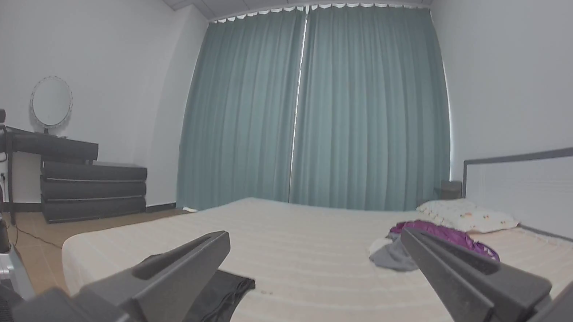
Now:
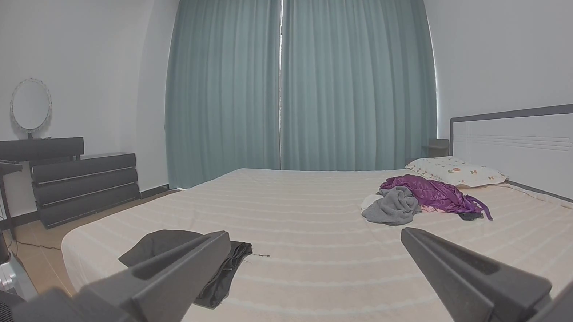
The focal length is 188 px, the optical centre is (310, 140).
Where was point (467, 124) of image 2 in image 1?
[480, 167]
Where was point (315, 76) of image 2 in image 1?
[331, 113]
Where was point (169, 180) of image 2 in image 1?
[177, 199]
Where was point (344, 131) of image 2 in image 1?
[356, 169]
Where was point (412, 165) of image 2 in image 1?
[423, 207]
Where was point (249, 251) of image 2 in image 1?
[252, 287]
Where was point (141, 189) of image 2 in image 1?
[148, 204]
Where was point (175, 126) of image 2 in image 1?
[190, 148]
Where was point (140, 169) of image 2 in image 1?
[149, 184]
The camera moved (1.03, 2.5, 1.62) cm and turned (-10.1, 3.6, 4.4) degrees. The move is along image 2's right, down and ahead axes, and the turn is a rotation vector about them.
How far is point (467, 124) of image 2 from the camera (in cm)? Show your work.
Match in image 1: (480, 167)
Lens distortion: too large to triangulate
Depth by eye ≈ 124.8 cm
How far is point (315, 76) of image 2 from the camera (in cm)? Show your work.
Match in image 1: (331, 113)
Lens distortion: small
With the camera's turn undone = (331, 113) rotated by (10.1, -3.6, -4.4) degrees = (316, 77)
Shift in x = 316 − 315 = 1 px, too small to triangulate
Depth by eye ≈ 190.7 cm
